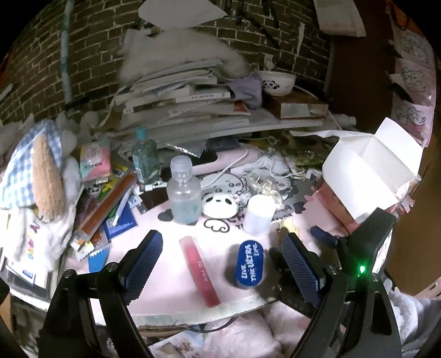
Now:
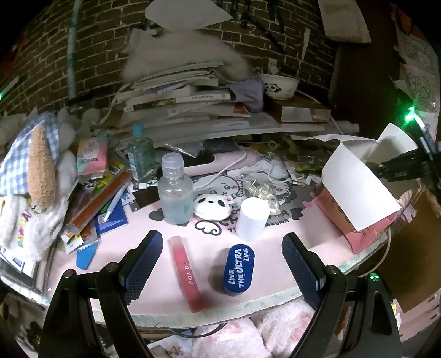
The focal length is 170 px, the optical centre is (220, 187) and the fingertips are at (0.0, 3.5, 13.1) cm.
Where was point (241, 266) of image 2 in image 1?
[252, 261]
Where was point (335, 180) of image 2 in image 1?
[335, 174]
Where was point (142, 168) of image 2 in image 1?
[146, 170]
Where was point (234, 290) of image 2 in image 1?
[247, 284]
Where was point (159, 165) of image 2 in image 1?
[163, 165]
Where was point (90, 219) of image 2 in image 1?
[99, 224]
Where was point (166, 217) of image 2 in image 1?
[175, 218]
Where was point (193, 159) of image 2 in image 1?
[197, 158]
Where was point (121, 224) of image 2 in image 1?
[130, 227]
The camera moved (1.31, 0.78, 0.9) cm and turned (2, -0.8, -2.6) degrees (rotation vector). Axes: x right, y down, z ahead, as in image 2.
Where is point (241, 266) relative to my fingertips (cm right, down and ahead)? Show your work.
Same point in image 1: (252, 261)
Lens distortion: too large to triangulate
Depth by eye ≈ 17.9 cm
Right of the camera ≈ 2.4 cm
Down from the camera ≈ 9.1 cm
From the fingertips = (right, down, depth) − fingertips = (2.4, 9.1, 17.9) − (0.0, 3.5, 13.1) = (2.4, 5.6, 4.8) cm
Between the fingers? no
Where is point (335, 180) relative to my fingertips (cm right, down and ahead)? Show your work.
Same point in image 1: (335, 174)
Lens distortion: too large to triangulate
Depth by eye ≈ 21.5 cm
Right of the camera ≈ 17.5 cm
Down from the camera ≈ -1.1 cm
From the fingertips = (right, down, depth) − fingertips = (17.5, -1.1, 21.5) − (0.0, 3.5, 13.1) = (17.5, -4.6, 8.4) cm
Between the fingers? no
